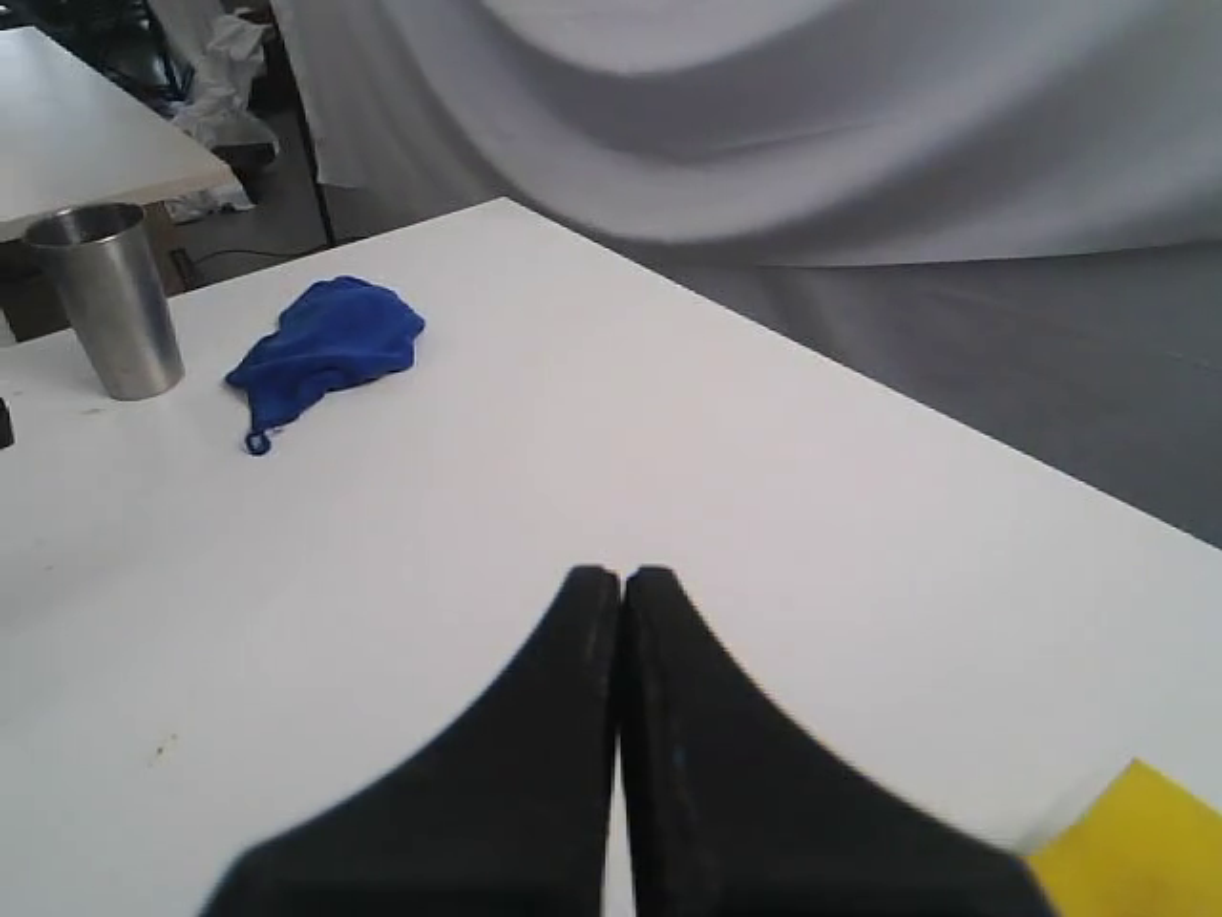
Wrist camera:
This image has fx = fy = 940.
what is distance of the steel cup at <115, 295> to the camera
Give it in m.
0.726 metres
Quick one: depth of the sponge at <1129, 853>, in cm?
37.5 centimetres
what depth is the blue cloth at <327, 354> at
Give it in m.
0.778 metres
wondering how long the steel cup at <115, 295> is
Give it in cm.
15.7 centimetres
